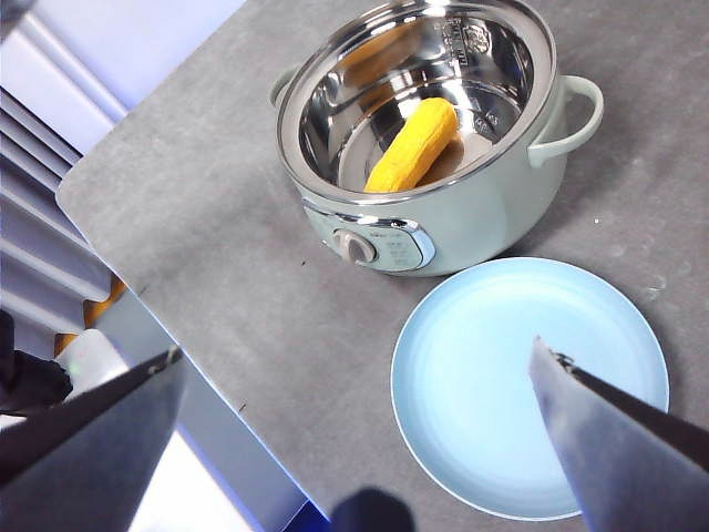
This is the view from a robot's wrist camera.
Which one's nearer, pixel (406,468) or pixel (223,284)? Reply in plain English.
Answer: Pixel (406,468), it seems.
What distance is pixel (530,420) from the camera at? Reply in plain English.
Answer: It's 37.7 cm away.
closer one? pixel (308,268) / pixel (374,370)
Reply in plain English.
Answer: Pixel (374,370) sits closer.
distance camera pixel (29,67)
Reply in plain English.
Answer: Estimated at 120.6 cm.
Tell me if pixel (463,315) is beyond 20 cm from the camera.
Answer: Yep.
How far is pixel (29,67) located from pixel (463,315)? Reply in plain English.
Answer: ~129.1 cm
